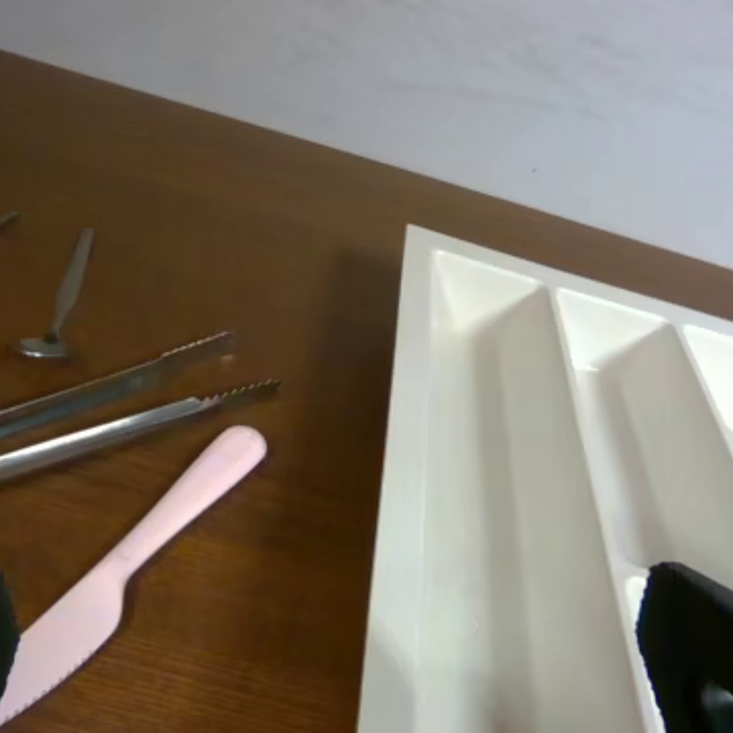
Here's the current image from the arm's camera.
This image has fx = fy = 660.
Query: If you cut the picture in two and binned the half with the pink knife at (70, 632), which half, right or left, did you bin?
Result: left
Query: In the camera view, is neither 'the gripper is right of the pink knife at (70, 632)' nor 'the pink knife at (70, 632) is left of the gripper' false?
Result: yes
